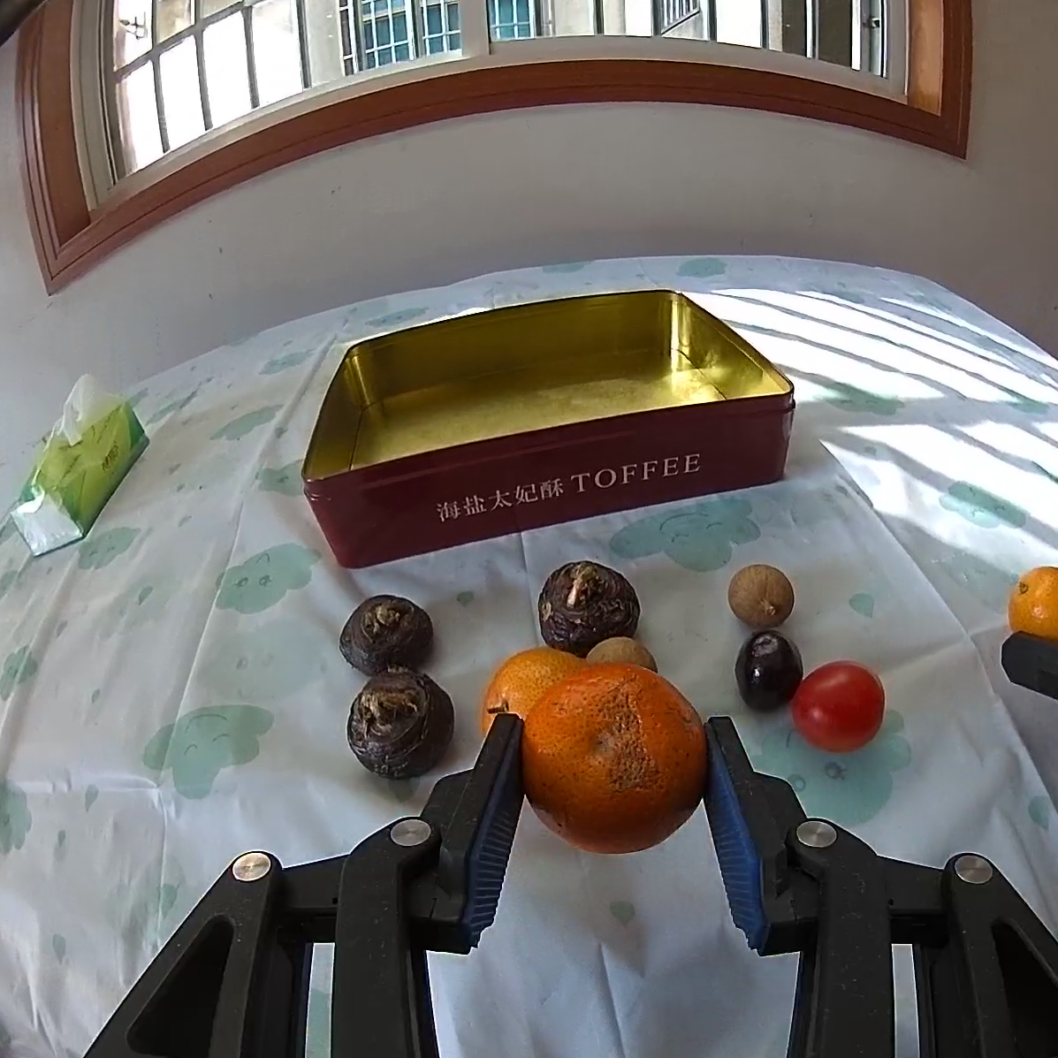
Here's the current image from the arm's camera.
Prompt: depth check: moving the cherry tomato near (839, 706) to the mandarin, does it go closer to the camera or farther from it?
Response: Closer

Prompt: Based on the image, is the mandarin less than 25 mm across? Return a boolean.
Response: False

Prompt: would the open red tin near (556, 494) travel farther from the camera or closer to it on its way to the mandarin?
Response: Closer

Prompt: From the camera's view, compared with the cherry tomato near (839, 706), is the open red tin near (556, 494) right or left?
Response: Left

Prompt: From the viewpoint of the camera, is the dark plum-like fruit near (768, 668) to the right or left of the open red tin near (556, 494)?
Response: Right

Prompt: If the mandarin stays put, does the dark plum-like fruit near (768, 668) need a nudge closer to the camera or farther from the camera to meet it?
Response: Closer

